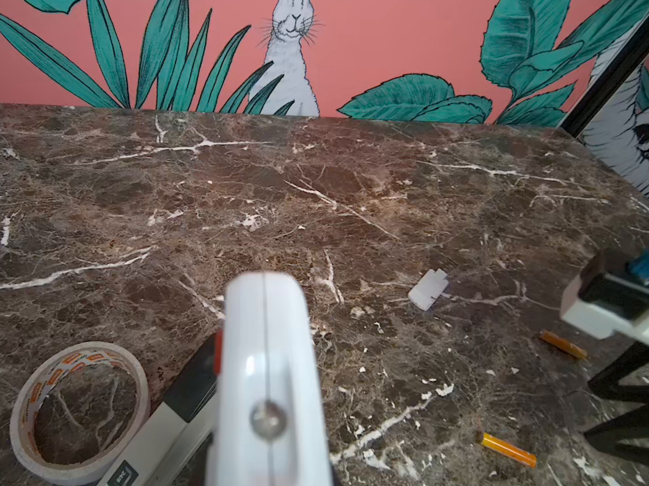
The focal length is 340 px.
How far from the camera would you say the stapler @ (152, 462) is? Measure in centimetres.
19.7 cm or so.
When you look at this picture and think about how far things are from the camera, which would you say is nearer, the marble table @ (260, 192) or the remote control @ (267, 404)?
The nearer one is the remote control.
Of the point at (183, 31) and the point at (464, 99), which one is farther from the camera?
The point at (464, 99), by depth.
Does the point at (520, 257) appear closer to the camera than the point at (522, 184) in this picture?
yes
What distance separates the point at (403, 305) from the camera? Measure in centimetres.
Close to 39.8 cm.
I want to know how far the point at (42, 53) is from the camera. Measure in centimetres.
It's about 43.9 cm away.
